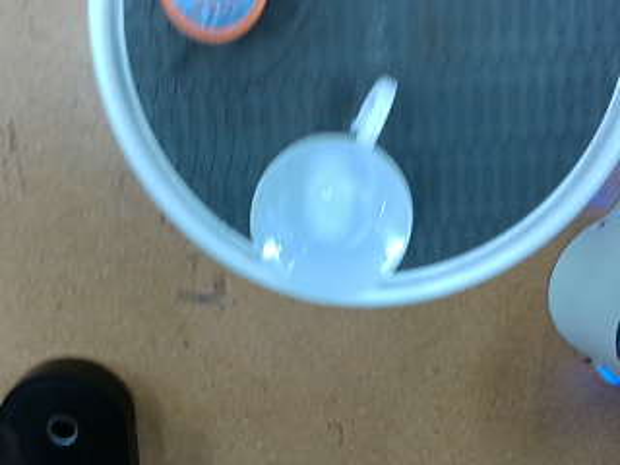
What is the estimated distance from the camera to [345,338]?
564 millimetres

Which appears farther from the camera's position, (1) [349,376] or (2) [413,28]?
(1) [349,376]

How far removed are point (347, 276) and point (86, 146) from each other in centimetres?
32.9

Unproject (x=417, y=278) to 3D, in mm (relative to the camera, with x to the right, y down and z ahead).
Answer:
(58, 28, 353)

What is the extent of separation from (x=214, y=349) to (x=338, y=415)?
0.456 feet

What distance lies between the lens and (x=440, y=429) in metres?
0.592

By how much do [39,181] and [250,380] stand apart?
0.864 feet

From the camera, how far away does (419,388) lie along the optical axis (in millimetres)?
580

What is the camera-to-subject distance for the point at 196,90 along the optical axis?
0.328 m

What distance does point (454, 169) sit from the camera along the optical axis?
34.2 cm

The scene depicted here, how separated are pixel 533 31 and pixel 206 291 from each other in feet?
1.165

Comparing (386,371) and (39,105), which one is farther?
(386,371)

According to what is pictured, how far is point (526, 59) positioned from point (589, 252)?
256 millimetres

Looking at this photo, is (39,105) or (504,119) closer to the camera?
(504,119)

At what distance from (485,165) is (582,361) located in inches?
12.89

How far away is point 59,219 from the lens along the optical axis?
1.727 ft

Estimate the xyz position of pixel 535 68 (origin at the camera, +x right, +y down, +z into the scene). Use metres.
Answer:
(0.119, -0.090, 0.329)

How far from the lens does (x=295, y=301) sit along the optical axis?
553 millimetres

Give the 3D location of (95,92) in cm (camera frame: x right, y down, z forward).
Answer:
(-18.7, -11.6, 49.8)

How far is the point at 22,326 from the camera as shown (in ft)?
1.811

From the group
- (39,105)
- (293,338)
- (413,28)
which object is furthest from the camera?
(293,338)

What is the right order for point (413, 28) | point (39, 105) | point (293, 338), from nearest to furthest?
1. point (413, 28)
2. point (39, 105)
3. point (293, 338)

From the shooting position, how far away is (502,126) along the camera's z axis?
1.105 ft
